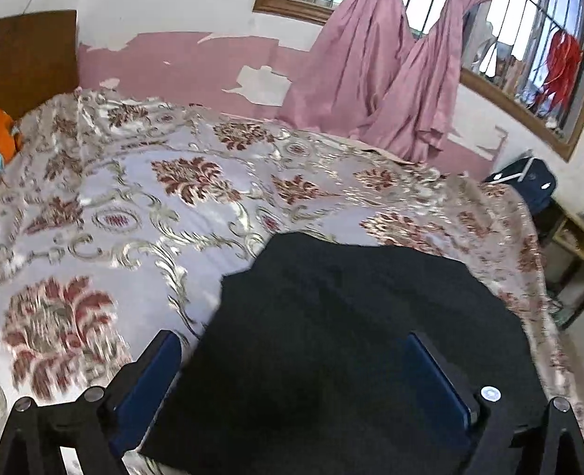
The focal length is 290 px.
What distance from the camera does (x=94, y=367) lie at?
222 millimetres

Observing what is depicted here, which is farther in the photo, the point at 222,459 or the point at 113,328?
the point at 113,328

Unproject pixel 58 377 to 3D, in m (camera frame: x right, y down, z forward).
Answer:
(-0.237, 0.137, 0.194)

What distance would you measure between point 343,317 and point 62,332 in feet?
0.981

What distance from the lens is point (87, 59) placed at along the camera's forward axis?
0.974 meters

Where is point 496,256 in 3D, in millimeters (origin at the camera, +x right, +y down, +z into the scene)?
(693, 55, 802)

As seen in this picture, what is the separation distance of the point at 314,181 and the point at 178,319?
1.860ft

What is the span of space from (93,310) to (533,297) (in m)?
1.048

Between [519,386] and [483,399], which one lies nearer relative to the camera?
[483,399]

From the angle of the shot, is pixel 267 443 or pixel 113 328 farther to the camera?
pixel 113 328

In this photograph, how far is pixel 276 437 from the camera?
186mm

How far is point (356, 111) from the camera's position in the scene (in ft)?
3.475

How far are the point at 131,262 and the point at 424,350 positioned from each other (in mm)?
354

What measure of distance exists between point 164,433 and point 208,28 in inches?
51.49

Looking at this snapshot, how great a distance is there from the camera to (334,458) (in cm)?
17.2

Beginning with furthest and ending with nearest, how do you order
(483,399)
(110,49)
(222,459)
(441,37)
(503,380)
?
(110,49), (441,37), (503,380), (222,459), (483,399)

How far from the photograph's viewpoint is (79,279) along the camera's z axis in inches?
10.93

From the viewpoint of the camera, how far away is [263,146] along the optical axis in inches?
32.52

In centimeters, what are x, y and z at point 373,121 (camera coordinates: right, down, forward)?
(32.4, -46.8, 106.8)

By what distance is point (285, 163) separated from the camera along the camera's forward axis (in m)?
0.804

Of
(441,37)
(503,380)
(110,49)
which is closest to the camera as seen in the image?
(503,380)

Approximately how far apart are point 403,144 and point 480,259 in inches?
22.44

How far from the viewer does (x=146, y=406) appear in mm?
73
